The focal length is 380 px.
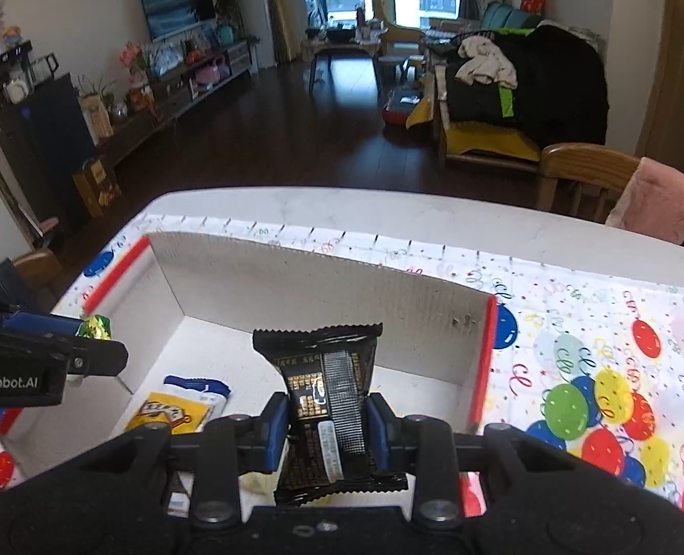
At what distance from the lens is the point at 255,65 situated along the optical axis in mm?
3894

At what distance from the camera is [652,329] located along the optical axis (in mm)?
308

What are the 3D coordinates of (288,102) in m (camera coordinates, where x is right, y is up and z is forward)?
(-0.442, 1.494, 2.993)

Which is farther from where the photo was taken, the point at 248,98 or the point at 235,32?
the point at 235,32

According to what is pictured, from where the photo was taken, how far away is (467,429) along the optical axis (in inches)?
6.62

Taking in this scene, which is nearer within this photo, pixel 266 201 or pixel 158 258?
pixel 158 258

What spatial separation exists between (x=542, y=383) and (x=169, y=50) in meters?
3.79

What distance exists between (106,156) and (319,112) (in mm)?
1570

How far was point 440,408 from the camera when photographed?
278 mm

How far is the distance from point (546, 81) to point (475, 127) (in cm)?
43.2

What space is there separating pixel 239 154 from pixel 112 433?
7.544 feet

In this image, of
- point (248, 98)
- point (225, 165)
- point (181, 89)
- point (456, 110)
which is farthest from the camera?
point (248, 98)

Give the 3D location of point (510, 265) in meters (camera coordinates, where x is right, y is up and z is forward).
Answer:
(0.183, 0.016, 0.388)

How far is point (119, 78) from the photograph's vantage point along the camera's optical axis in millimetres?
2350

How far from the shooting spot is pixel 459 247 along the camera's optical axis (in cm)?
41.3

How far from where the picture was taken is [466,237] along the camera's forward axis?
0.43 metres

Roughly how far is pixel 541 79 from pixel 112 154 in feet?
8.19

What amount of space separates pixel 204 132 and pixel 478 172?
2019mm

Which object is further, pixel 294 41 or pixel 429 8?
pixel 294 41

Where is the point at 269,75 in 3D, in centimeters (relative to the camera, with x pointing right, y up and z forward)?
(-78.6, 227.8, 380.4)

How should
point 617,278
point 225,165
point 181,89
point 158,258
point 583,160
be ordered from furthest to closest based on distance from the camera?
1. point 181,89
2. point 225,165
3. point 583,160
4. point 617,278
5. point 158,258

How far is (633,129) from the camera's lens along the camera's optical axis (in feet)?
4.84

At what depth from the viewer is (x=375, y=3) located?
3463mm
